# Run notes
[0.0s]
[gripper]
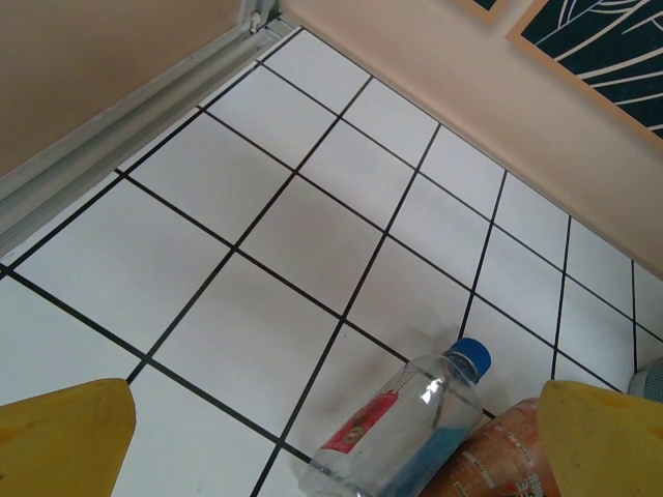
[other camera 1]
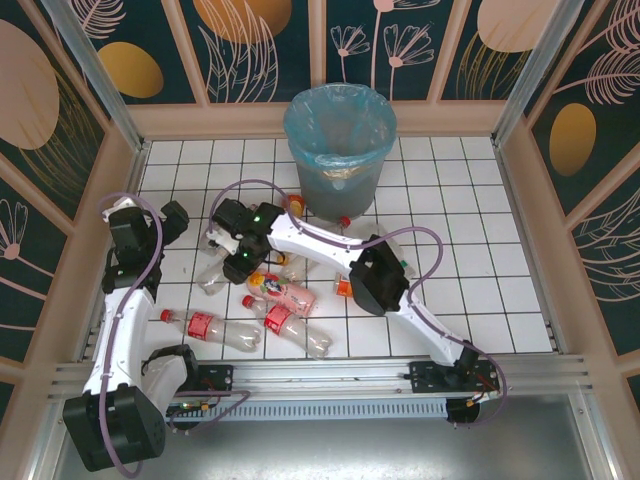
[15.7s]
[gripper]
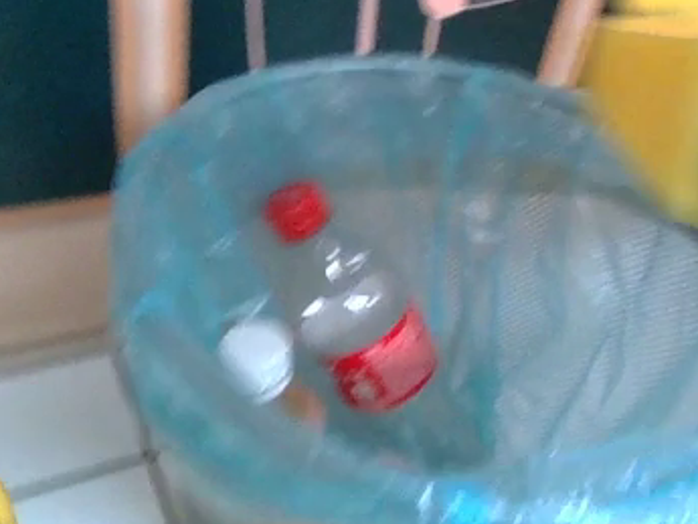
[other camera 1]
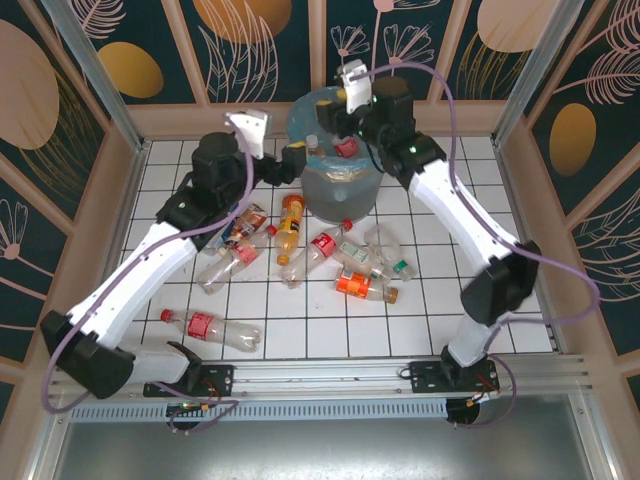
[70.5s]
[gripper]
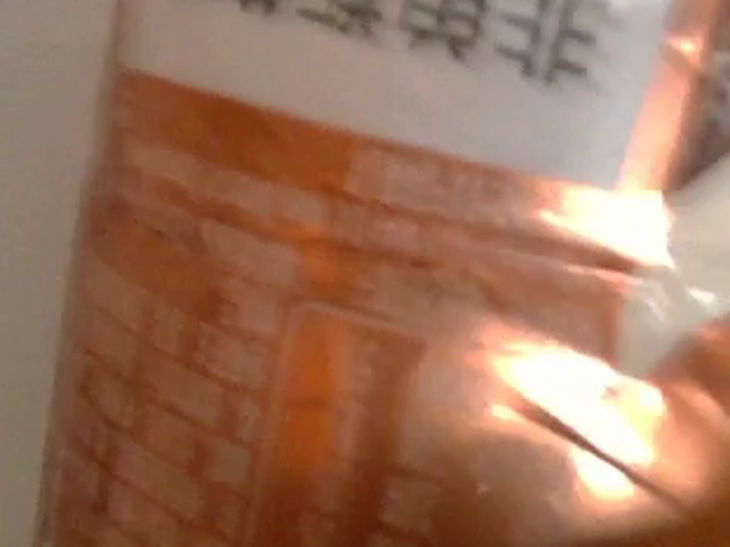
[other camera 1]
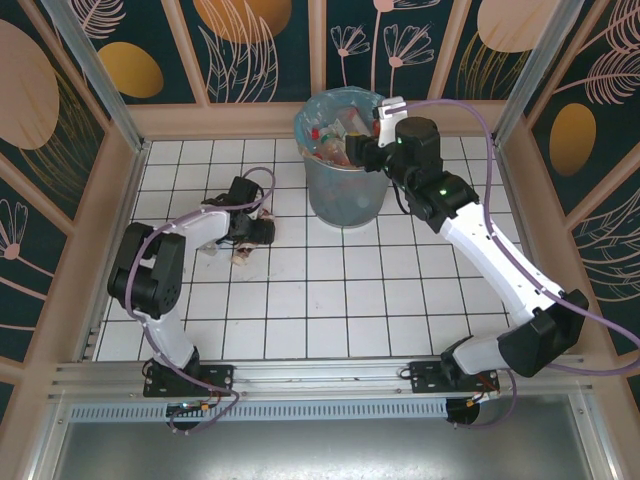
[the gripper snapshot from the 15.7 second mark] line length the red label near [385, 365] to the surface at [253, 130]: 14.5 cm
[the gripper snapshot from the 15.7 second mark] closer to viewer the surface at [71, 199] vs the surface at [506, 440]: The surface at [506, 440]
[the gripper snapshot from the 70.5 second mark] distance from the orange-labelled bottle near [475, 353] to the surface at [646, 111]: 1.6 cm
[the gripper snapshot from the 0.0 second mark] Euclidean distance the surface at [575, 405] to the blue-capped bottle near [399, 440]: 18.7 cm
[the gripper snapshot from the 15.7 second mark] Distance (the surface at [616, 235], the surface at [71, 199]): 35.9 cm
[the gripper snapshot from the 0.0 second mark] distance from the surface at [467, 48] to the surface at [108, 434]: 50.7 cm
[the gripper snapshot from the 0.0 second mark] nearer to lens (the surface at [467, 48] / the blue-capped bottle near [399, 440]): The blue-capped bottle near [399, 440]
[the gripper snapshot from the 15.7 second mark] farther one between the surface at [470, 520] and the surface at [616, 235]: The surface at [616, 235]
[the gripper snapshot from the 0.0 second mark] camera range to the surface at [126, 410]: 9.2 cm
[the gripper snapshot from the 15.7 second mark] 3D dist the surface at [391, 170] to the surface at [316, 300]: 7.9 cm
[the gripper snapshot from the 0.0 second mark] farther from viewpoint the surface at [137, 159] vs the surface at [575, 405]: The surface at [137, 159]
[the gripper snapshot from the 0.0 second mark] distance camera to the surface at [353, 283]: 33.9 cm
